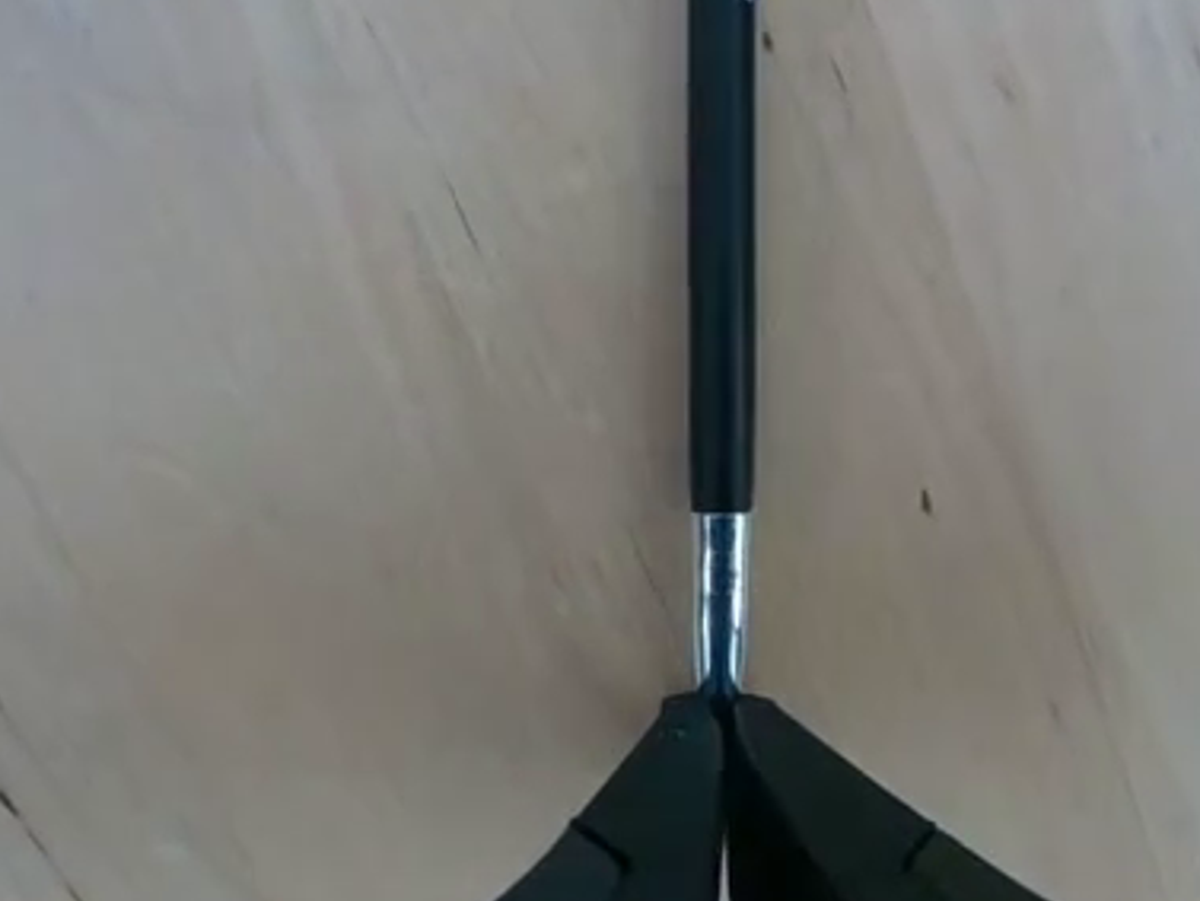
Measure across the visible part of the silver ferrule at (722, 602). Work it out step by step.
True span: about 1.9 cm
Endpoints: (722, 514), (722, 692)
Span in the image = 692 - 514 = 178 px
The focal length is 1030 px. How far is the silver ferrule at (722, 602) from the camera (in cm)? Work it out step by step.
Depth = focal length * true span / span in the image = 1030 * 1.9 / 178 = 11.0 cm
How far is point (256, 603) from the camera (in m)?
0.105
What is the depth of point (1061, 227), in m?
0.099
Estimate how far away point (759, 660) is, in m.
0.109
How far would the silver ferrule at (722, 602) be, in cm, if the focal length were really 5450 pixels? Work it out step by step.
Depth = focal length * true span / span in the image = 5450 * 1.9 / 178 = 58.2 cm
